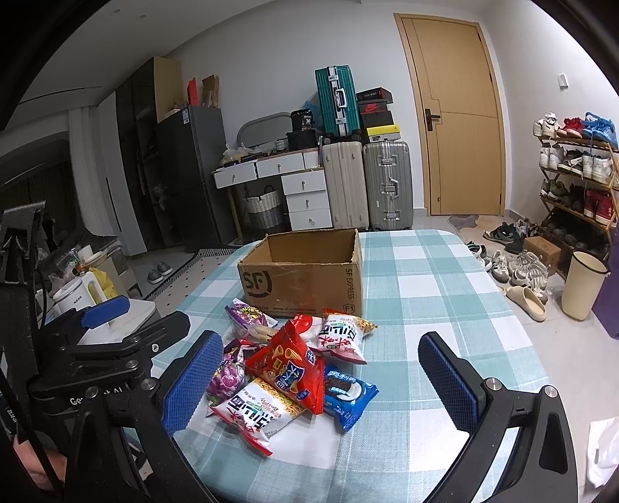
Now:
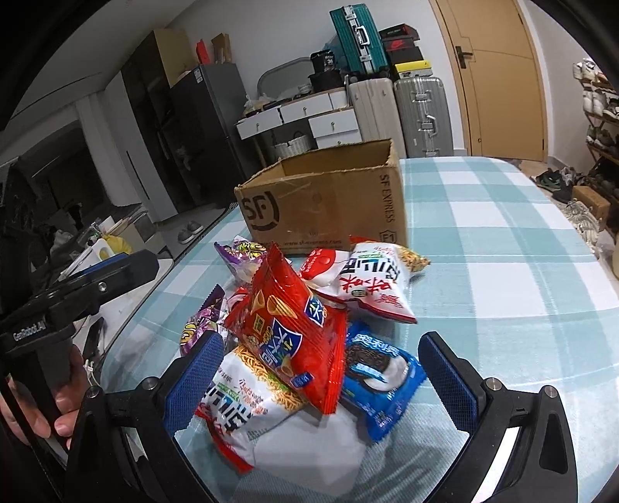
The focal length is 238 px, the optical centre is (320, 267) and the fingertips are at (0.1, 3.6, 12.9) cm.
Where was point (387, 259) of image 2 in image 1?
[348, 326]
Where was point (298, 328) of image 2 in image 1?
[302, 365]
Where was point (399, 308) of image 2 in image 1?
[355, 355]
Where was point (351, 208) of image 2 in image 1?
[325, 288]
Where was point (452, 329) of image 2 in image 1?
[390, 368]
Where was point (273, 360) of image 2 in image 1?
[284, 384]
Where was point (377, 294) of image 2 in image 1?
[342, 347]
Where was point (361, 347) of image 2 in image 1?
[333, 378]
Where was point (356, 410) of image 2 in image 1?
[333, 413]
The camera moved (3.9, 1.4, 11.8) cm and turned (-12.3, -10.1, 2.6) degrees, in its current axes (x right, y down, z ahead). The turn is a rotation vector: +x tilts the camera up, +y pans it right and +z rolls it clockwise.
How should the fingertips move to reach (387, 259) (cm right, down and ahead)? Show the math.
Same point in image 1: (348, 326)
Lens distortion: too large to triangulate
Depth: about 19.4 cm
Right of the camera = (x - centre x) * depth / focal length = (387 - 320) * 19.4 / 238 = 5.5 cm
Down from the camera = (y - centre y) * depth / focal length = (259 - 267) * 19.4 / 238 = -0.7 cm
From the fingertips = (right, down, depth) - fingertips = (5.5, -0.7, 19.4) - (0.1, 3.6, 12.9) = (5.4, -4.3, 6.5) cm
Between the fingers? no
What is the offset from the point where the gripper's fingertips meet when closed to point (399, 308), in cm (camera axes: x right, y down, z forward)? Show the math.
Same point in image 1: (355, 355)
Lens distortion: small
Corrected for the turn = (355, 355) rotated by (12.3, 10.1, -2.6) degrees = (399, 300)
Disparity in y = 300 - 308 = -8 px, too small to triangulate
Depth: about 16.5 cm
Right of the camera: about 5.7 cm
Down from the camera: about 3.0 cm
From the fingertips = (right, down, depth) - fingertips = (5.7, 3.0, 16.5) - (0.1, 3.6, 12.9) = (5.6, -0.6, 3.6) cm
Between the fingers? no
